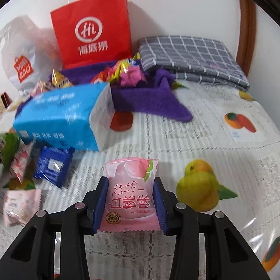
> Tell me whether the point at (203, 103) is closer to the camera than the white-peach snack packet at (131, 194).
no
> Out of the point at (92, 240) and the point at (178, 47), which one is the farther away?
the point at (178, 47)
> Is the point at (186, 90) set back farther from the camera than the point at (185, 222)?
yes
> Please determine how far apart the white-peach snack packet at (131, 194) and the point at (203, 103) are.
221 millimetres
